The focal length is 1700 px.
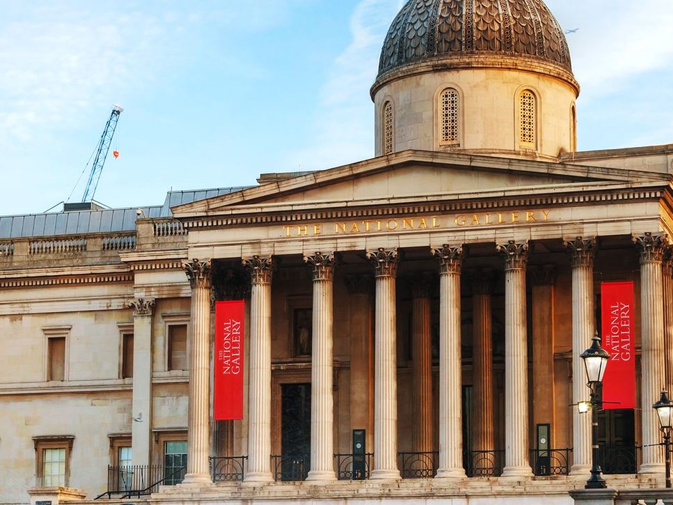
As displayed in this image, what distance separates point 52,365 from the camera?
5615 cm

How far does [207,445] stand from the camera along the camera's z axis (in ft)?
152

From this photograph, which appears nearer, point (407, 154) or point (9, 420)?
point (407, 154)

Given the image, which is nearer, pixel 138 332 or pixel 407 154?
pixel 407 154

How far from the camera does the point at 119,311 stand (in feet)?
182

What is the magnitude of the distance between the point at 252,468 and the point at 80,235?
14421 mm

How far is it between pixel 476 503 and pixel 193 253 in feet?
35.5

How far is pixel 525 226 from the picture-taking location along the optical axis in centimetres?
4448

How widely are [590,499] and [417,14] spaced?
1077 inches

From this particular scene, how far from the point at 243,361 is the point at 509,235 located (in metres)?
8.21

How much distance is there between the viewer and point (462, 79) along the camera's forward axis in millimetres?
49615

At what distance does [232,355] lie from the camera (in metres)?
46.9

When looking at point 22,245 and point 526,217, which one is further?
point 22,245

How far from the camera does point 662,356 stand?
4397 cm

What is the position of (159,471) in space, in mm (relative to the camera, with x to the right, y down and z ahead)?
(-5525, 6828, 52986)

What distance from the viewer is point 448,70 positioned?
4968 cm

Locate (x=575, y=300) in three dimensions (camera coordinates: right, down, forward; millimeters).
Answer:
(6181, 1236, 43764)

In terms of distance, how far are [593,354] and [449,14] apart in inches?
937

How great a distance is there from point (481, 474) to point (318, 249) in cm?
760

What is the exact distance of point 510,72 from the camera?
4960 centimetres

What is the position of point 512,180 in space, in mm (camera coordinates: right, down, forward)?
(4614, -1894, 44619)
